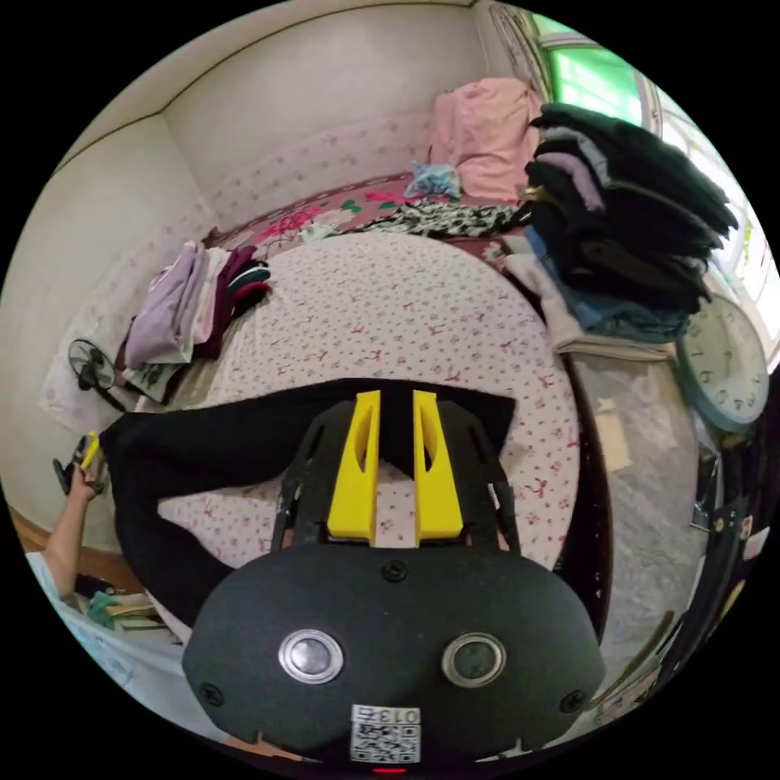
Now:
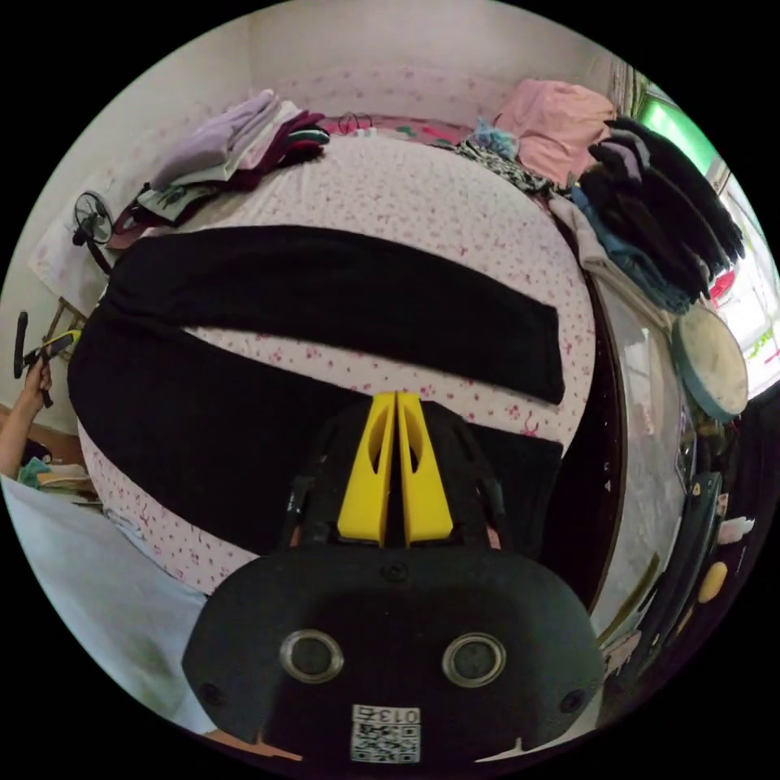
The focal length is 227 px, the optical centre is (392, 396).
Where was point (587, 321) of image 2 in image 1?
[567, 430]
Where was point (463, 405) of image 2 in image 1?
hidden
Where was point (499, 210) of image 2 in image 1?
[447, 311]
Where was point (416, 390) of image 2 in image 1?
hidden
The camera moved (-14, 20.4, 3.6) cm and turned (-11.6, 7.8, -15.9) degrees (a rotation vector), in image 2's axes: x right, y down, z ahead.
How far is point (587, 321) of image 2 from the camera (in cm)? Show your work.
Same point in image 1: (567, 430)
Lens distortion: too large to triangulate
Depth ≈ 32.4 cm
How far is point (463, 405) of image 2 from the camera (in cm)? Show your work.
Same point in image 1: hidden, so can't triangulate
Depth ≈ 26.3 cm
